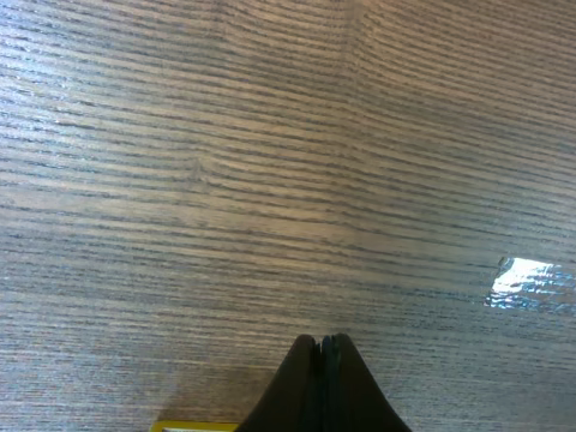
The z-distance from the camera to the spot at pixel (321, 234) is 11.9cm.
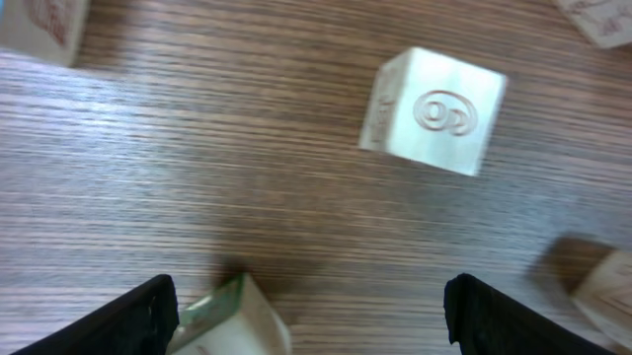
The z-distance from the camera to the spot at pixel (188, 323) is 10.7cm.
